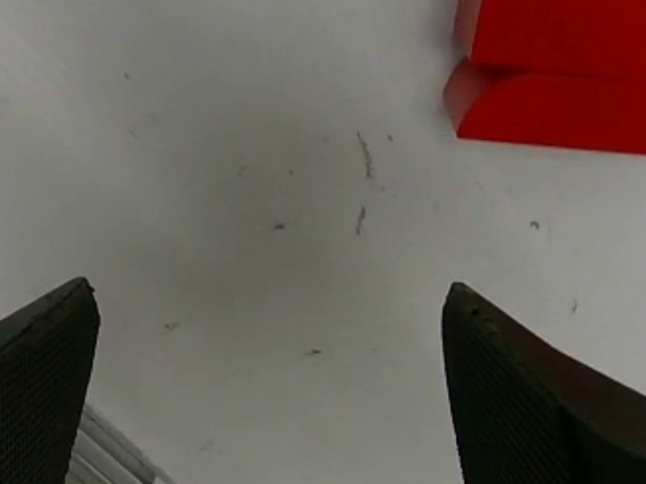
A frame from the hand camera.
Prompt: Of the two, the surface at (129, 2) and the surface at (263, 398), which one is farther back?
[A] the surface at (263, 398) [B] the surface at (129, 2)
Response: [A] the surface at (263, 398)

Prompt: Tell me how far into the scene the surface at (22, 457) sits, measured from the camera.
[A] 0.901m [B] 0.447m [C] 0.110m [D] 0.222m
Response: [C] 0.110m

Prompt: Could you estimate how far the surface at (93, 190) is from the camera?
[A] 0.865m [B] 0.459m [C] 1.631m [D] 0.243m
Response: [D] 0.243m

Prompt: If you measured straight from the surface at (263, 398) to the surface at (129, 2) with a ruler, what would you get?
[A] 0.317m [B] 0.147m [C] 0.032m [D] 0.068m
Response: [B] 0.147m

